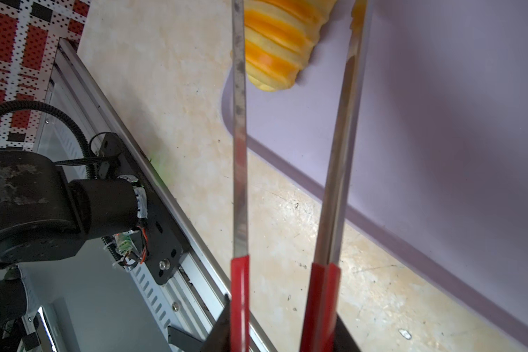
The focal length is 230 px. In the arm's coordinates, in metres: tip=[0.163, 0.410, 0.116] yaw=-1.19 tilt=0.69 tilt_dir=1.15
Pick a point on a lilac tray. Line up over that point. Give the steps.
Lilac tray: at (479, 186)
Where the gripper would land: (340, 255)
Error right in the picture: about 0.084 m
Error up in the picture: about 0.050 m
Picture right, in the arm's axes = (cos(yaw), sin(yaw)) = (cos(-1.19), sin(-1.19)) = (0.372, -0.928)
Picture up, in the arm's axes = (-sin(yaw), cos(yaw)) = (0.928, 0.372)
Move = error right * picture right + error up * picture up = 0.084 * (0.372, -0.928) + 0.050 * (0.928, 0.372) = (0.078, -0.059) m
New position = tip + move = (0.163, 0.410) + (0.078, -0.059) = (0.241, 0.351) m
Distance to move = sqrt(0.078^2 + (-0.059)^2) = 0.098 m
Lined up before the move (within 0.02 m)? 0.098 >= 0.02, so no
